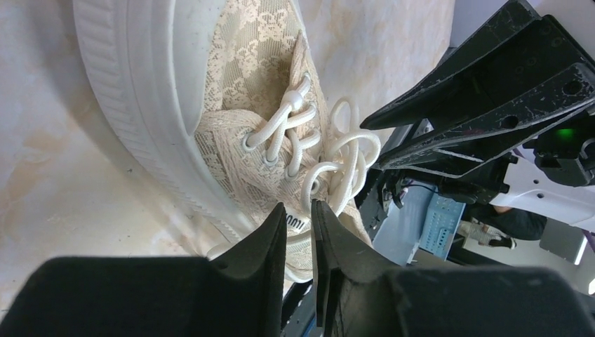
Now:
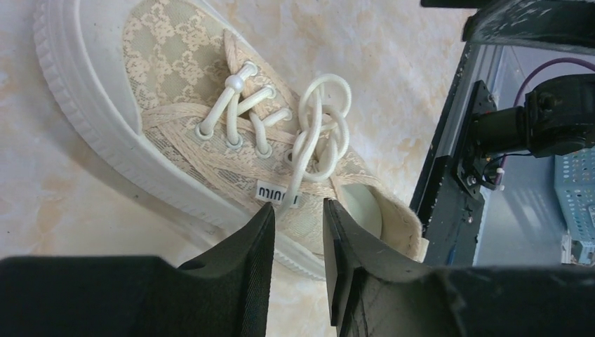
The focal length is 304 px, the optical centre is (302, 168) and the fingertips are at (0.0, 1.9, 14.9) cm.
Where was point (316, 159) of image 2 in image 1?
[328, 192]
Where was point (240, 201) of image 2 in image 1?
[253, 216]
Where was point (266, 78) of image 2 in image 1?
[313, 95]
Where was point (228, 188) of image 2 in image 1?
[249, 203]
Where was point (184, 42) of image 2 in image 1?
[258, 31]
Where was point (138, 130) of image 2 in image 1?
[192, 130]
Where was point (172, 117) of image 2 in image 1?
[230, 125]
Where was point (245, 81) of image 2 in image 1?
[302, 99]
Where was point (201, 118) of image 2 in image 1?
[252, 129]
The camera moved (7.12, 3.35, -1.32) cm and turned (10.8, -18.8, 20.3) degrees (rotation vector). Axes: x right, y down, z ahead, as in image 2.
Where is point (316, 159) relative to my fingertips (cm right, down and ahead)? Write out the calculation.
Match in image 1: (328, 192)
Lens distortion: small
With the camera's turn undone = (328, 192) rotated by (-10.8, 18.8, -20.3) degrees = (455, 224)
Shift in x = 455 - 316 = 139 px
Pixels from centre = 455 - 302 = 153 px
Depth = (focal length × move right - pixels from centre × move ahead) / shift = (304 × 7.12 - 153 × (-1.32)) / 139 = (2164.48 - (-201.96)) / 139 = 2366.44 / 139 = 17.0 cm
Right of the camera = (x - centre x) × depth / focal length = (316 - 302) × 17.0 / 304 = 0.8 cm
Down from the camera = (y - centre y) × depth / focal length = (159 - 168) × 17.0 / 304 = -0.5 cm
Offset = (right, down, depth) - fingertips = (0.8, -0.5, 17.0) - (0.0, 1.9, 14.9) = (0.8, -2.4, 2.1) cm
Between the fingers? no
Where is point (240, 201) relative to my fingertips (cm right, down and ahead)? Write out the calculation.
Match in image 1: (253, 216)
Lens distortion: small
With the camera's turn undone = (253, 216) rotated by (-10.8, 18.8, -20.3) degrees = (384, 274)
Shift in x = 384 - 240 = 144 px
Pixels from centre = 384 - 302 = 82 px
Depth = (focal length × move right - pixels from centre × move ahead) / shift = (304 × 7.12 - 82 × (-1.32)) / 144 = (2164.48 - (-108.24)) / 144 = 2272.72 / 144 = 15.8 cm
Right of the camera = (x - centre x) × depth / focal length = (240 - 302) × 15.8 / 304 = -3.2 cm
Down from the camera = (y - centre y) × depth / focal length = (201 - 168) × 15.8 / 304 = 1.7 cm
Offset = (right, down, depth) - fingertips = (-3.2, 1.7, 15.8) - (0.0, 1.9, 14.9) = (-3.2, -0.2, 0.9) cm
Between the fingers? maybe
